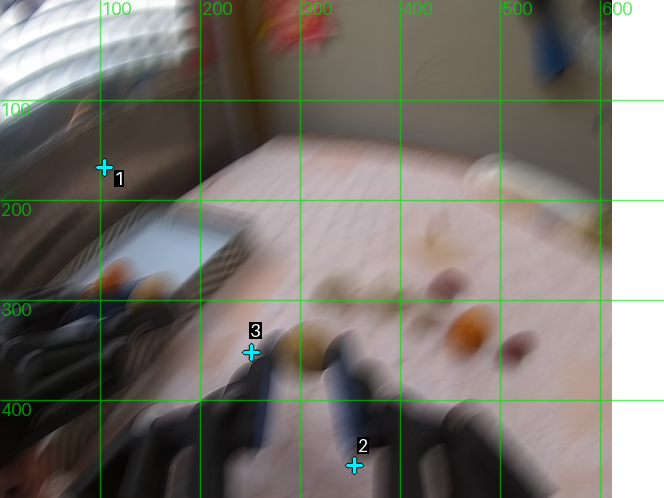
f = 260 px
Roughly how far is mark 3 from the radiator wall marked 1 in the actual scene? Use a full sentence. Between mark 3 and the radiator wall marked 1, the distance is 48.2 centimeters.
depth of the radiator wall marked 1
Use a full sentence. The radiator wall marked 1 is at a depth of 39.8 centimeters.
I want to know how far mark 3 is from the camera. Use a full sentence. From the viewpoint of this photo, mark 3 is 19.4 centimeters away.
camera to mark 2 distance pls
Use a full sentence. Mark 2 appears at a camera distance of 12.1 centimeters.
